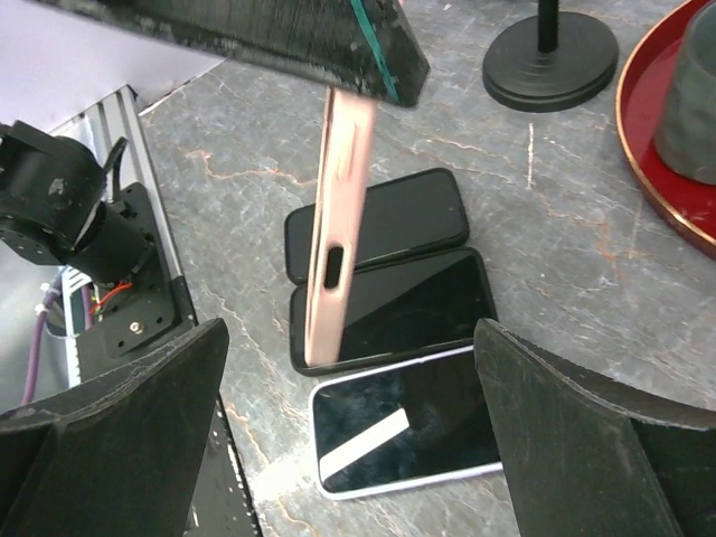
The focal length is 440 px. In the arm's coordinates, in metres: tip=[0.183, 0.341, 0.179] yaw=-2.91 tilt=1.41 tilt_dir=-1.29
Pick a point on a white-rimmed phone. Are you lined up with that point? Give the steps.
White-rimmed phone: pixel (404, 425)
Spot straight below the gripper: (422, 421)
Gap right in the picture: about -0.012 m
Gap up in the picture: about -0.001 m
Picture right, in the arm's axes = (cos(yaw), sin(yaw)) = (cos(-2.91), sin(-2.91)) = (-0.973, -0.230)
Picture up, in the arm's axes = (-sin(yaw), cos(yaw)) = (0.230, -0.973)
Move = gap right * picture right + gap up * picture up = -0.012 * (-0.973, -0.230) + (-0.001) * (0.230, -0.973) = (0.011, 0.004) m
New position = tip + move = (0.183, 0.341) + (0.011, 0.004) = (0.194, 0.345) m
Length of the move = sqrt(0.011^2 + 0.004^2) = 0.012 m
Lined up (within 0.02 m)? 0.012 < 0.02, so yes
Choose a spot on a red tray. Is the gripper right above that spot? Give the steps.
Red tray: pixel (685, 201)
Spot straight below the gripper: (422, 421)
Gap right in the picture: about 0.191 m
Gap up in the picture: about 0.131 m
Picture right, in the arm's axes = (cos(yaw), sin(yaw)) = (cos(-2.91), sin(-2.91)) = (-0.973, -0.230)
Picture up, in the arm's axes = (-sin(yaw), cos(yaw)) = (0.230, -0.973)
Move = gap right * picture right + gap up * picture up = 0.191 * (-0.973, -0.230) + 0.131 * (0.230, -0.973) = (-0.156, -0.171) m
New position = tip + move = (0.183, 0.341) + (-0.156, -0.171) = (0.027, 0.170) m
Length of the move = sqrt((-0.156)^2 + (-0.171)^2) = 0.231 m
Lined up (within 0.02 m)? 0.231 >= 0.02, so no
